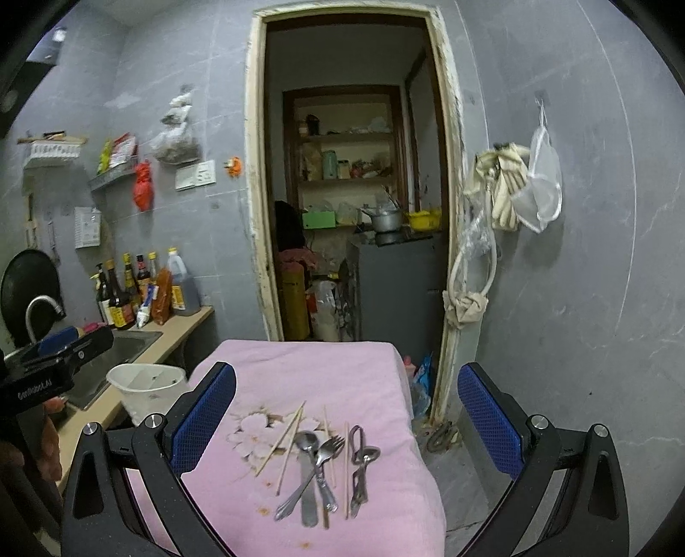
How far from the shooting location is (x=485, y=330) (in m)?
0.896

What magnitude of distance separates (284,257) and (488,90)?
5.186ft

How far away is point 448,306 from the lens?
842mm

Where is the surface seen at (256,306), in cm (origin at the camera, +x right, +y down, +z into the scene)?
(-32.1, 6.2, 92.3)

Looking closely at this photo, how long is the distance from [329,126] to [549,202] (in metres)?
1.919

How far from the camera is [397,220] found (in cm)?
147.5

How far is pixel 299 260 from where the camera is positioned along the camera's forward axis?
1862 millimetres

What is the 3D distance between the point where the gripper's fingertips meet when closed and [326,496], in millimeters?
269

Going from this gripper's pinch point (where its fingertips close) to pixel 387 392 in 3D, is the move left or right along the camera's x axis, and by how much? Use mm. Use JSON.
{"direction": "right", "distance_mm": 81}

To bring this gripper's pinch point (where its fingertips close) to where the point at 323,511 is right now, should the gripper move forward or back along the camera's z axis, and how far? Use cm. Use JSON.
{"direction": "forward", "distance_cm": 11.0}

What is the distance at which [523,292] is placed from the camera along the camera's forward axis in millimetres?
644

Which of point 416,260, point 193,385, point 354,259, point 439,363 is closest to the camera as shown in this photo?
point 193,385

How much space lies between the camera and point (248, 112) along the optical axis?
2.315 ft

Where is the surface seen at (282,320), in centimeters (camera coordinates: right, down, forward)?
(-24.5, 12.4, 102.5)

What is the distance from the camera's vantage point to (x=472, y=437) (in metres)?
0.937

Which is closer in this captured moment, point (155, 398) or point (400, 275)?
point (155, 398)

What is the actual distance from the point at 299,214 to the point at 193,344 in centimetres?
129.2

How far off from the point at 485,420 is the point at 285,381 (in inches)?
19.03

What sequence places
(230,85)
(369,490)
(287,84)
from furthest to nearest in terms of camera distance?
(287,84), (230,85), (369,490)

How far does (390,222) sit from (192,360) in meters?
1.258

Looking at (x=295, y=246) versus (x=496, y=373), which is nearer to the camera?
(x=496, y=373)

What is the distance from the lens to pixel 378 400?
454 mm

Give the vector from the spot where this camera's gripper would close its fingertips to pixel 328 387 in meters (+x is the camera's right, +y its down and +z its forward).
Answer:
(-0.032, 0.157, 0.365)

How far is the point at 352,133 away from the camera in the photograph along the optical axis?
1807 millimetres

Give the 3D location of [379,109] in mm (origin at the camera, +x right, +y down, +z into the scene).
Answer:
(297, -1503, 1815)

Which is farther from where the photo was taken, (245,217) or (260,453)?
(245,217)

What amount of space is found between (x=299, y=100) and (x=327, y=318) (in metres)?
1.772
